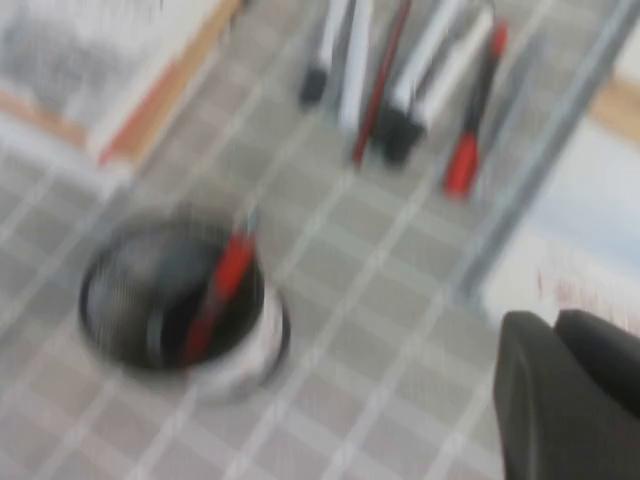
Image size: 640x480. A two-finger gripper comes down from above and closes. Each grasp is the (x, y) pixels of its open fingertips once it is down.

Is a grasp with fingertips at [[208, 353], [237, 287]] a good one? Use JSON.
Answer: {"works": false, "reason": "too_narrow"}

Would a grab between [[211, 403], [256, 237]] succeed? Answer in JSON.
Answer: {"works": true}

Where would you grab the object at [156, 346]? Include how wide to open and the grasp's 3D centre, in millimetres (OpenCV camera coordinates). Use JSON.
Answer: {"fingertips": [[210, 397], [236, 229]], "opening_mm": 90, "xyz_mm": [-46, 33, 315]}

